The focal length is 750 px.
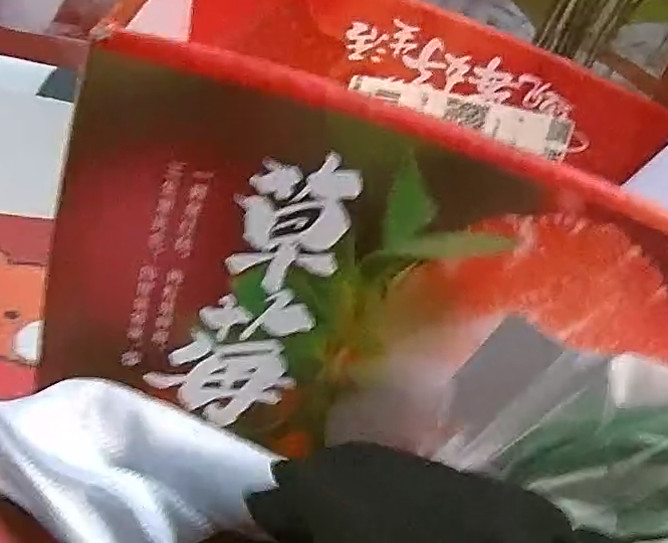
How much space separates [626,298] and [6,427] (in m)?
0.18

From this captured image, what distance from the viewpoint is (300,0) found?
0.37 m

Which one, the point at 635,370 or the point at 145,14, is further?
the point at 145,14

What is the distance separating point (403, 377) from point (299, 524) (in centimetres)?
8.0

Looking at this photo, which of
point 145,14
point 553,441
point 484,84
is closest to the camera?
point 553,441

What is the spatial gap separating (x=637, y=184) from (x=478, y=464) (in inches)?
11.38

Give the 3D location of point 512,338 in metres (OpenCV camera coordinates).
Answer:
(0.044, 0.016, 0.181)

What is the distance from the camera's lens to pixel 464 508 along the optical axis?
144mm

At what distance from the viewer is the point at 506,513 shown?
0.14 meters

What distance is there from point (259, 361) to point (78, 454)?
5.8 centimetres

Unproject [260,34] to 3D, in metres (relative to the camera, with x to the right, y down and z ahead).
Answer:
(-0.040, -0.125, 0.380)

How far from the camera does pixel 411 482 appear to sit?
149mm

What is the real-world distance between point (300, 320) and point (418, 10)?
238 millimetres

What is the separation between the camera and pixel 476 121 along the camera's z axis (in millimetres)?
412

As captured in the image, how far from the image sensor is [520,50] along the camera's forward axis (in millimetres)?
394

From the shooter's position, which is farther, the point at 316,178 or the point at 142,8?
the point at 142,8

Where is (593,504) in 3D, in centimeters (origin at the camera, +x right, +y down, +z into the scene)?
(8.1, 7.1, 21.5)

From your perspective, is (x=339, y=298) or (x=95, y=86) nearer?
(x=95, y=86)

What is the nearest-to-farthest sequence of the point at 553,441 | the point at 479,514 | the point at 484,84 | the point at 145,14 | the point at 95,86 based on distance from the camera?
1. the point at 479,514
2. the point at 95,86
3. the point at 553,441
4. the point at 145,14
5. the point at 484,84

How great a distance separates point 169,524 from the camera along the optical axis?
0.18 m

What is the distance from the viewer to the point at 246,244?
0.628 feet

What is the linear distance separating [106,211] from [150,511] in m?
0.08

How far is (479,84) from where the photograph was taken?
0.40 meters
